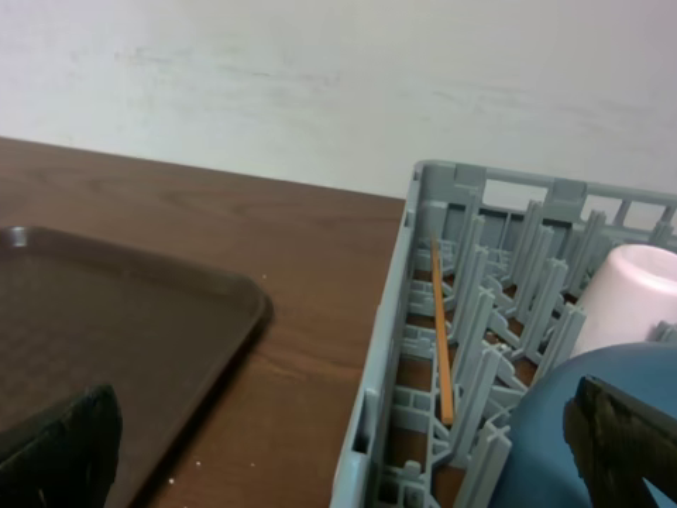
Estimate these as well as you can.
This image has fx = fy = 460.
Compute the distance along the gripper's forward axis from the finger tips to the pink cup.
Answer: 167 millimetres
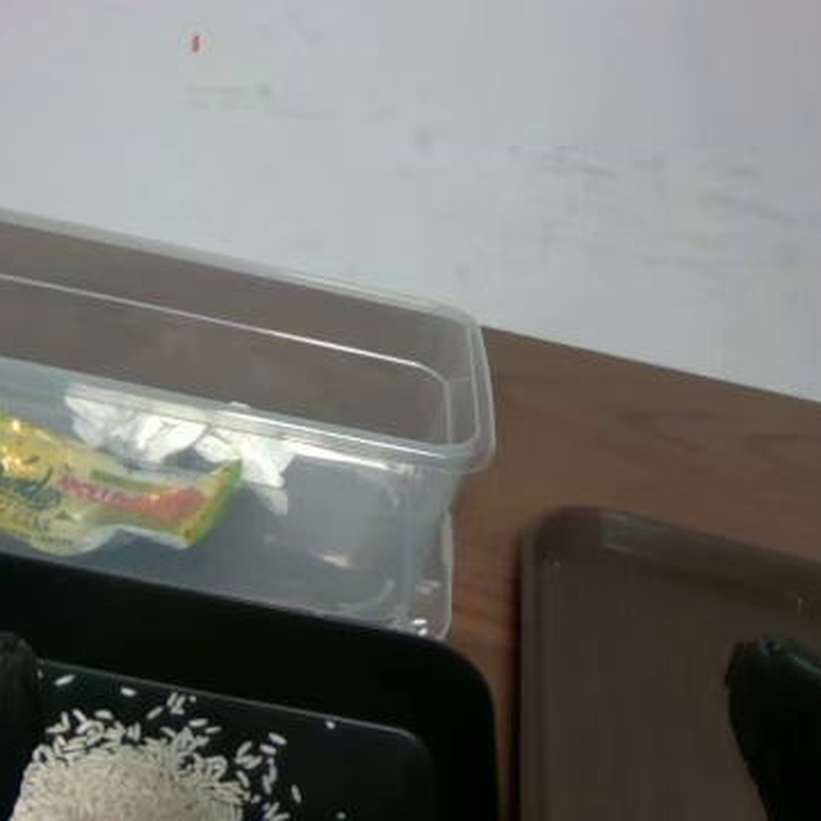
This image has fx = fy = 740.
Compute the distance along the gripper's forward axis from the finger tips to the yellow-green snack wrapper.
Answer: 166 millimetres
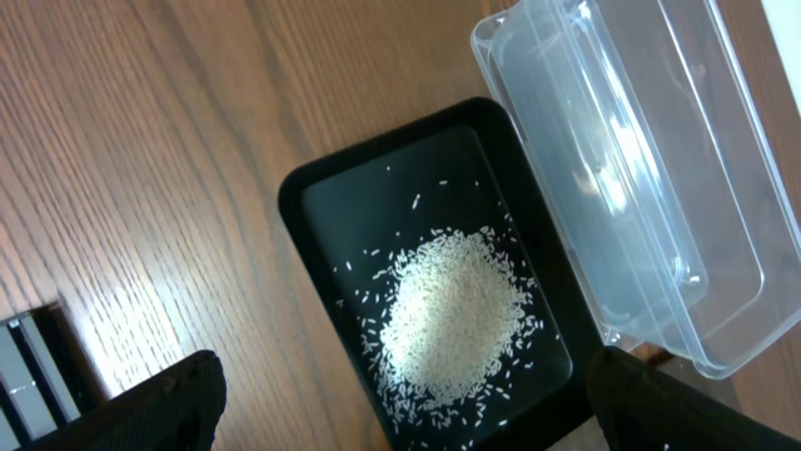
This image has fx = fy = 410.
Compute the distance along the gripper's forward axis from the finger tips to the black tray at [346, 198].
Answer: 218 millimetres
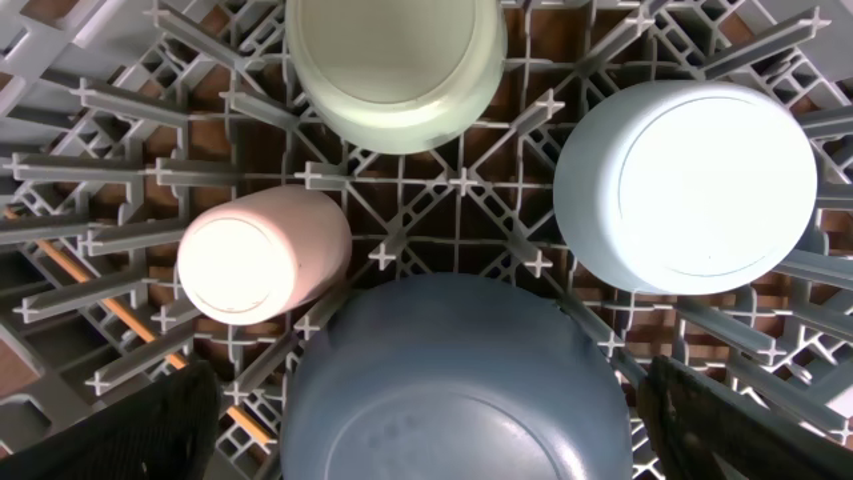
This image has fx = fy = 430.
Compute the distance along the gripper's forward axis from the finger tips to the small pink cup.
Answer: 103 millimetres
